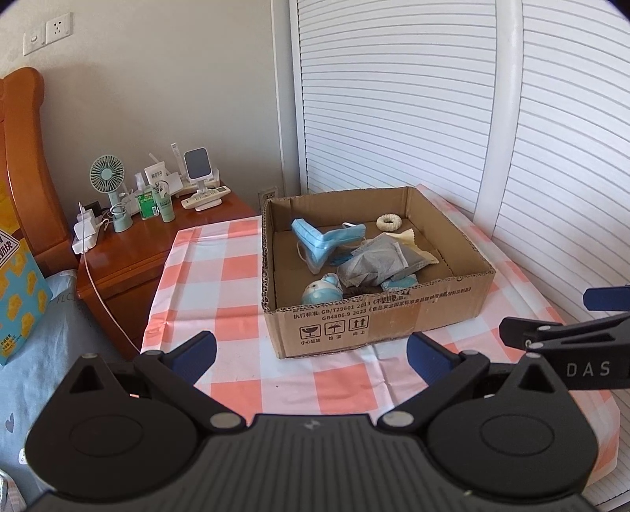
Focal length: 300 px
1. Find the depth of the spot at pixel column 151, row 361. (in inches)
3.2 inches.
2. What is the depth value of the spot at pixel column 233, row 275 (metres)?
0.417 metres.
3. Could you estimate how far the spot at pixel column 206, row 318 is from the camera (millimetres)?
349 millimetres.
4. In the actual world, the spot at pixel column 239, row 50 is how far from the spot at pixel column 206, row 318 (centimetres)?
87.9 centimetres.
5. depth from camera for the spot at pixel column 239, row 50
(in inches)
30.0 inches.
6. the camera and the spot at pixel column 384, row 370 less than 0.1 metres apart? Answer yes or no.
No.
